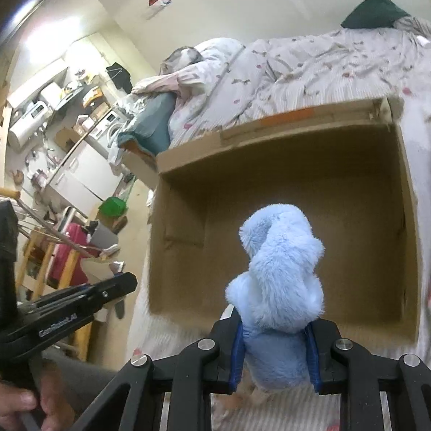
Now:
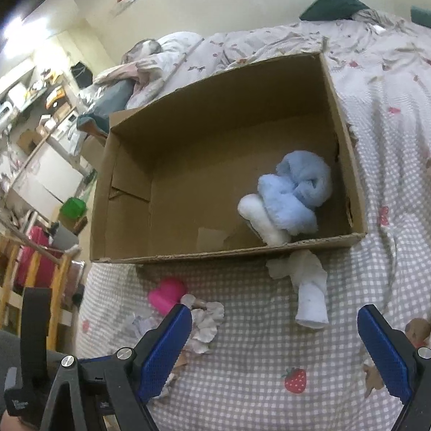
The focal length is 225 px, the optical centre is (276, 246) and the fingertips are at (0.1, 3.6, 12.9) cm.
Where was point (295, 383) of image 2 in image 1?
[335, 430]
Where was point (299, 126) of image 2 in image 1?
[361, 188]
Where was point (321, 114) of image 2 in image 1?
[387, 180]
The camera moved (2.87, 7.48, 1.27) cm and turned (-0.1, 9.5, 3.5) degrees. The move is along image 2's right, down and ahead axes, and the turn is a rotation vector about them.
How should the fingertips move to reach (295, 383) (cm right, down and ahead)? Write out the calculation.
Same point in image 1: (335, 430)
Lens distortion: too large to triangulate
Depth: about 16.8 cm
Right of the camera: about 1.6 cm
Down from the camera: about 11.9 cm
Offset = (right, down, depth) - fingertips = (1.6, 11.9, 16.8) - (0.1, 3.6, 12.9) = (1.5, 8.3, 3.9) cm
Between the fingers? no
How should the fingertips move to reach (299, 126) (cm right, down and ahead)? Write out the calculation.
Same point in image 1: (361, 188)
Lens distortion: too large to triangulate
Depth: about 25.7 cm
Right of the camera: about 2.9 cm
Down from the camera: about -15.3 cm
Offset = (right, down, depth) - fingertips = (2.9, -15.3, 25.7) - (0.1, 3.6, 12.9) = (2.8, -18.9, 12.8) cm
Between the fingers? no
